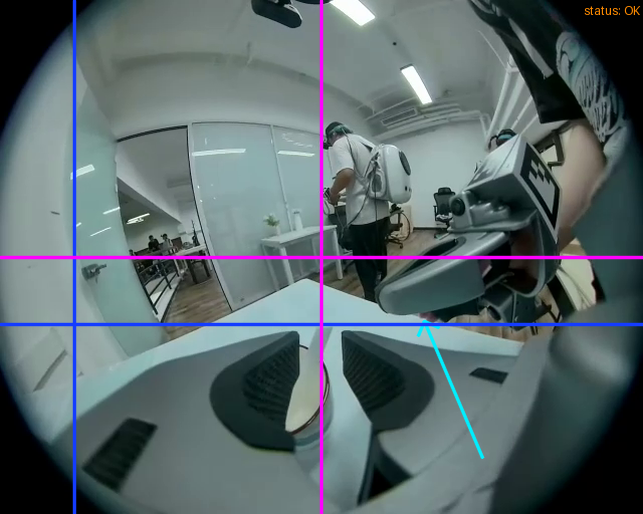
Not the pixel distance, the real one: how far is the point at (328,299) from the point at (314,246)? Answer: 190.2 centimeters.
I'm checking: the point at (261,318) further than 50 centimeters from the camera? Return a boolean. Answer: False
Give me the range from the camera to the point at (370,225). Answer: 103.2 centimeters.
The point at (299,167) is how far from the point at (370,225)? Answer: 157.4 centimeters.
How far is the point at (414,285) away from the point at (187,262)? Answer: 364.2 centimeters.
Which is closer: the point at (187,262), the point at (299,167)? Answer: The point at (299,167).
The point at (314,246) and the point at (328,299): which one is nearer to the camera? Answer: The point at (328,299).
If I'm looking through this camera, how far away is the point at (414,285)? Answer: 8.8 centimeters.
